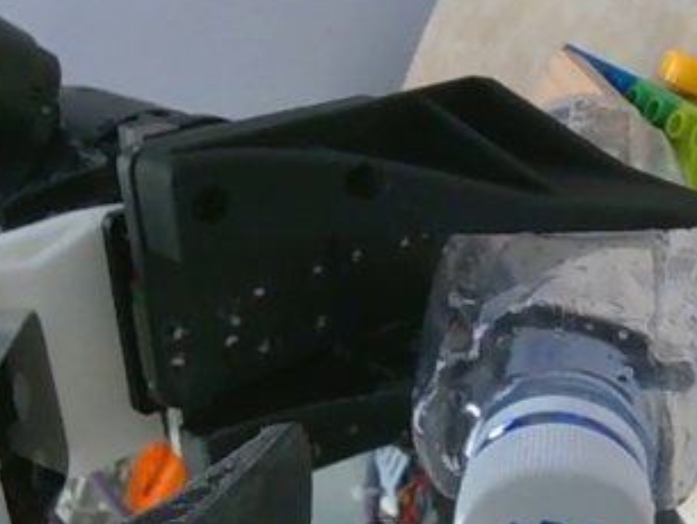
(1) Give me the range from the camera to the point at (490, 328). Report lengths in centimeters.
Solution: 17.8 centimeters.
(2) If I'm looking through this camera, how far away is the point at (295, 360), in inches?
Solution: 9.8 inches.
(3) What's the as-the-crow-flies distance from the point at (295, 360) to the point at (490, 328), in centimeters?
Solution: 8.2 centimeters.
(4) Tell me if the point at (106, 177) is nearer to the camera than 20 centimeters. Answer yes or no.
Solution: No.
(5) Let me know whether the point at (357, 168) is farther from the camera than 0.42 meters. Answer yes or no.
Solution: No.
